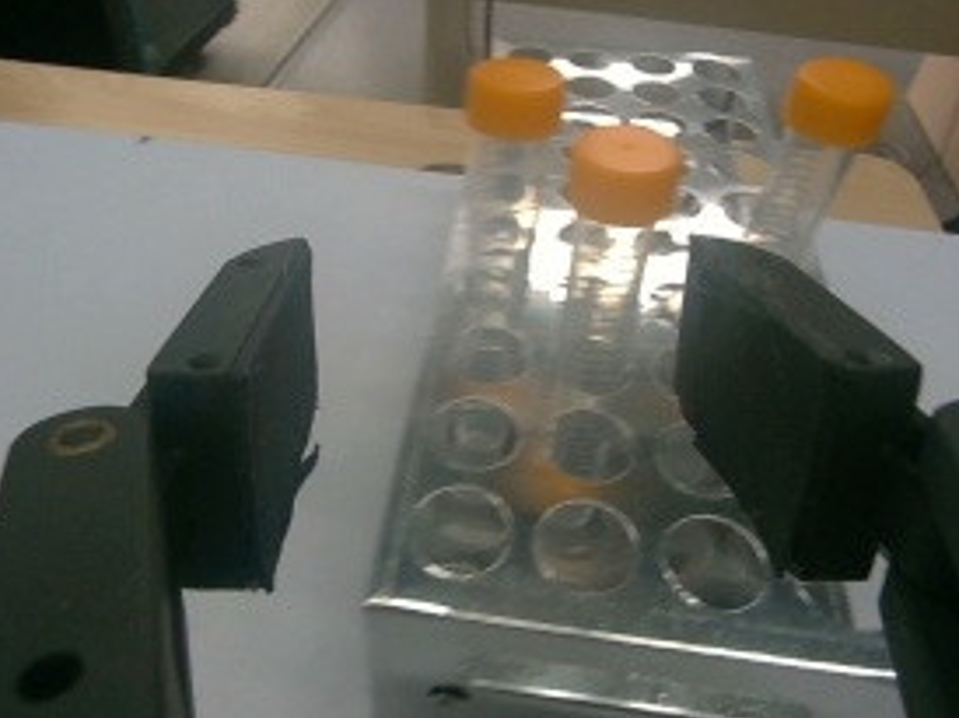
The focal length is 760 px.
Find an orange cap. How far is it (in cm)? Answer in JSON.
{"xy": [845, 92], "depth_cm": 16.2}
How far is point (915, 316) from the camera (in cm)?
30.1
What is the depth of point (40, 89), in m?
0.457
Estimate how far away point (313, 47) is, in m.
2.018
